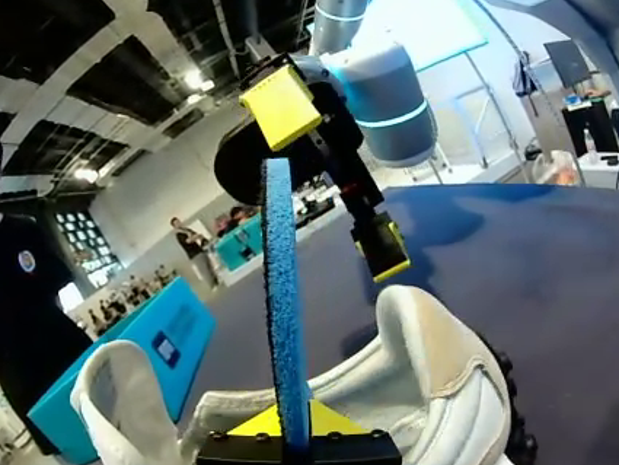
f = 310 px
depth at the spot at pixel [290, 322]: 82 millimetres
the spot at pixel [176, 421] depth from viewpoint: 332 millimetres
camera depth of the spot at pixel [484, 61]: 2477 millimetres
